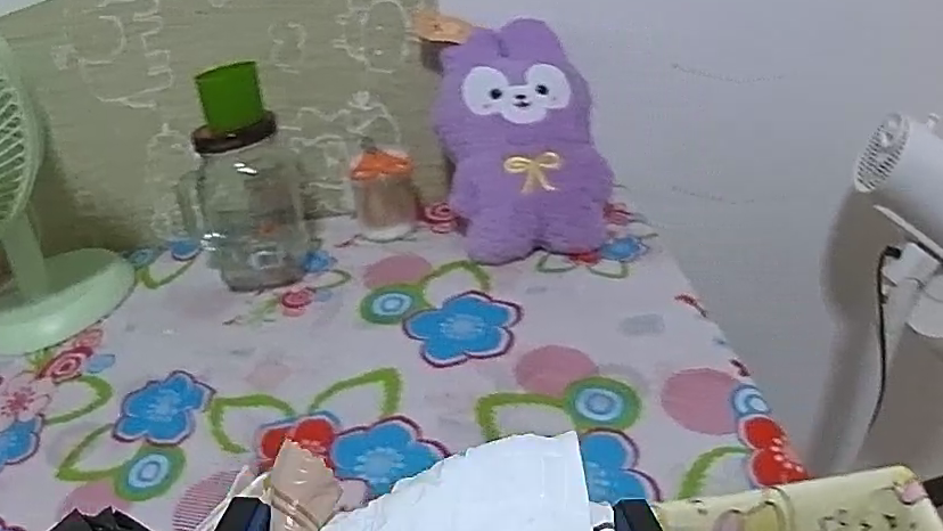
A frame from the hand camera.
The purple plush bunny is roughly 120 mm across.
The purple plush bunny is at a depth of 553 mm.
